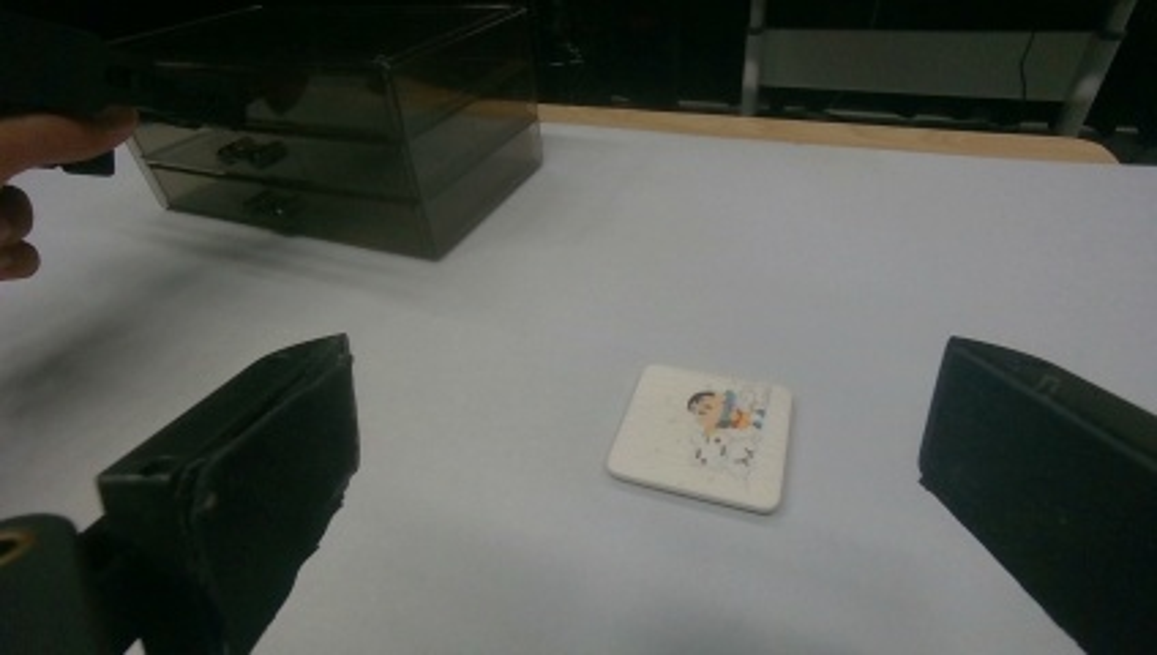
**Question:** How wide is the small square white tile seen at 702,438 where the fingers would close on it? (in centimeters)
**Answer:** 5.8

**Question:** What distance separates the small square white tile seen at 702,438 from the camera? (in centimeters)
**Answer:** 21.1

